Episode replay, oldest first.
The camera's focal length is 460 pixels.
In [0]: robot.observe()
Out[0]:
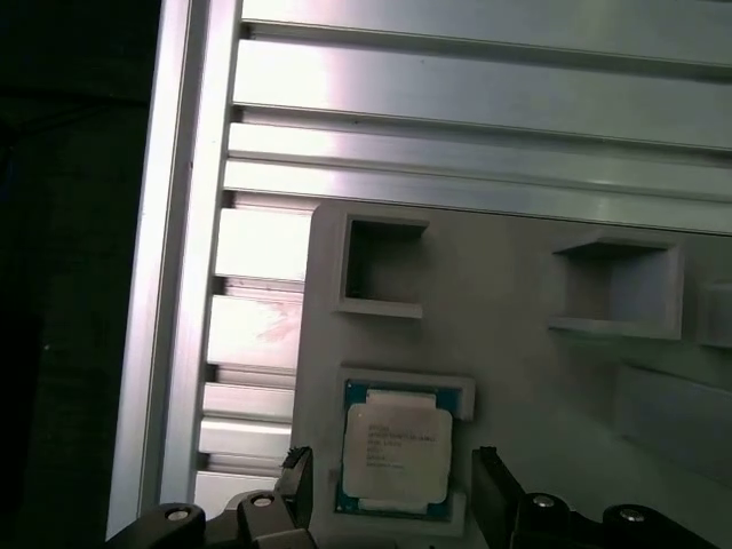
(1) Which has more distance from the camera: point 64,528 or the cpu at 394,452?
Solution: point 64,528
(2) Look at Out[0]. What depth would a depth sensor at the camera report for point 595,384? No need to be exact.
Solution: 8 inches
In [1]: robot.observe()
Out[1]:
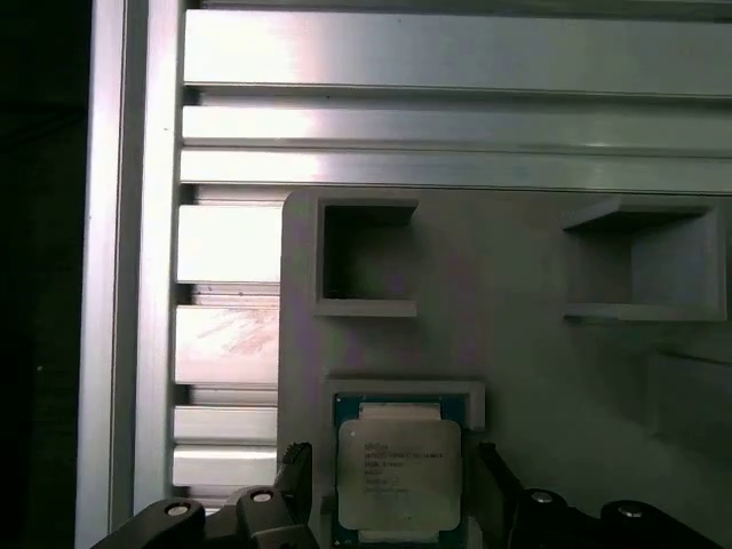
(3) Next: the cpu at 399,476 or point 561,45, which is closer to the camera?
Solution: the cpu at 399,476
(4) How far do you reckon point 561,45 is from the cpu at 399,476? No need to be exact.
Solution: 7 inches
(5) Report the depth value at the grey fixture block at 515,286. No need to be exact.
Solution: 7 inches
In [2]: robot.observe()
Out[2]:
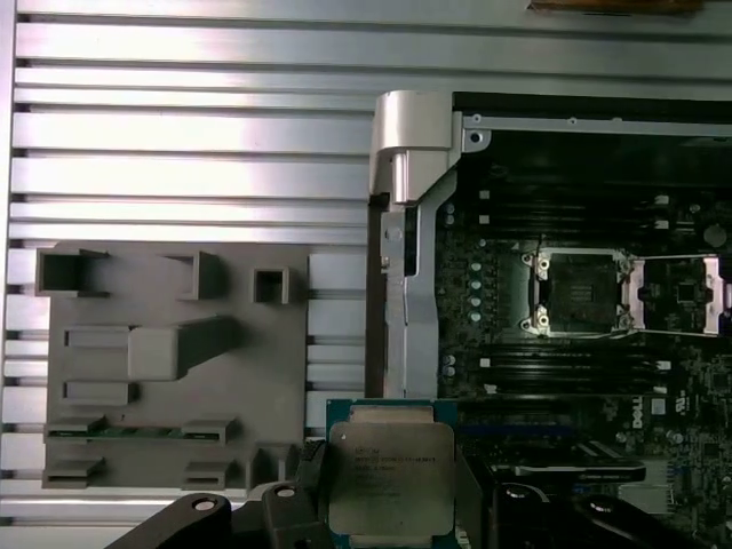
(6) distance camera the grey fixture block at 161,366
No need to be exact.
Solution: 10 inches
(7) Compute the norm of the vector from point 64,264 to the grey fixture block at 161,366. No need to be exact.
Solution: 8 inches
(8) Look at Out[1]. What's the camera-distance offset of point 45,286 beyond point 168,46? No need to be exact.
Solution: 32 inches
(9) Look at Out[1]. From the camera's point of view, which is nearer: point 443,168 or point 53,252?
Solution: point 443,168
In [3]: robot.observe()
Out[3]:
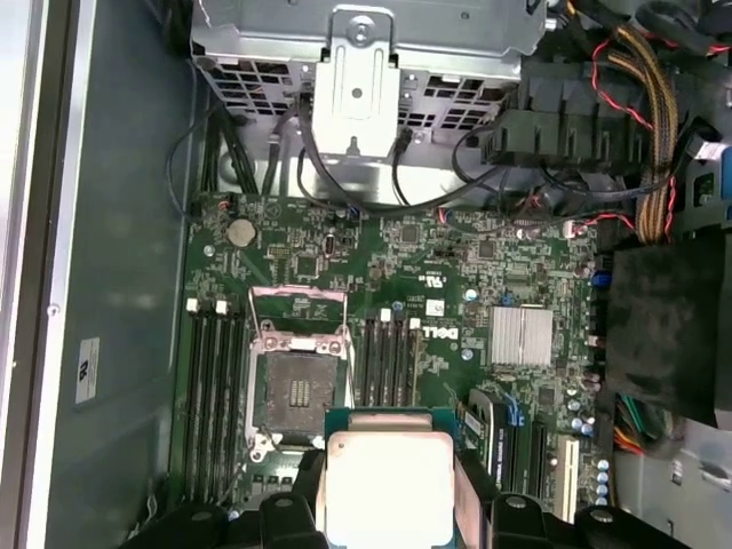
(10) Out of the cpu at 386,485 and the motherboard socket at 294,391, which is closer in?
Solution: the cpu
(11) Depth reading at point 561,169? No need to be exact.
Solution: 12 inches
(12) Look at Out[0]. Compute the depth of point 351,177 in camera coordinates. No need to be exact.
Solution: 8 inches
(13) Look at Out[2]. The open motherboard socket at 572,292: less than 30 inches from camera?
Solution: yes
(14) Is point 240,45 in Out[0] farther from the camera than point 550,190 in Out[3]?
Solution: no
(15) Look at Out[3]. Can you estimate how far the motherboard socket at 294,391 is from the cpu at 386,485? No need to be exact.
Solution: 7 inches
